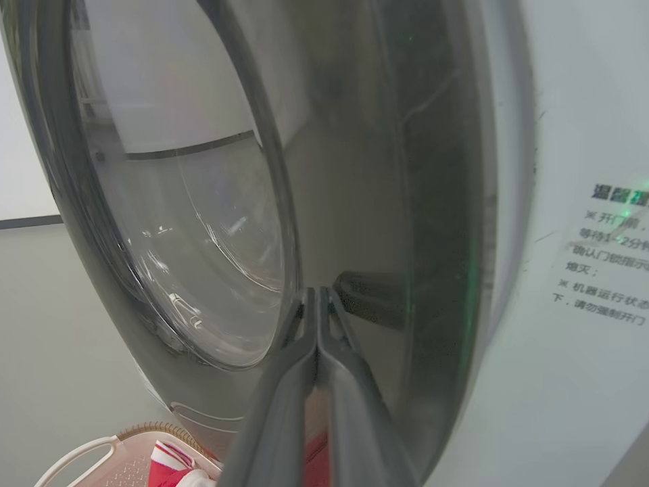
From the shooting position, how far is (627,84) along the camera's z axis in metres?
0.079

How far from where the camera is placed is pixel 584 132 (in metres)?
0.083

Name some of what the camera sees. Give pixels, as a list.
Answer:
- washing machine door (414, 203)

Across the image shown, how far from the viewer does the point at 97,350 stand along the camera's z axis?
0.668 meters

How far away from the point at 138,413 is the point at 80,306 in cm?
41.8

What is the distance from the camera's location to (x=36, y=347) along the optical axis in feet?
2.184

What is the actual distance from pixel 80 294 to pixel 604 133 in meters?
1.061

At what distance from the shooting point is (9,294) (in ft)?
2.690

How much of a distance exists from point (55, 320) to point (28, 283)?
0.785 feet

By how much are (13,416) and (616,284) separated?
80.0 cm

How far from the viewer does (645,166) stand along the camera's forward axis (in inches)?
3.25

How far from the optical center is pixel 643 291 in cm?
9.2

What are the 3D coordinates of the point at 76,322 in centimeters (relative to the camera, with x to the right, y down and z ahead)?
(-58.7, 18.7, 74.4)

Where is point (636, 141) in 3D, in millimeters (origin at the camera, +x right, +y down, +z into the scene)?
(76, -25, 82)

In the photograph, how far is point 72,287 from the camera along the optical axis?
34.25 inches
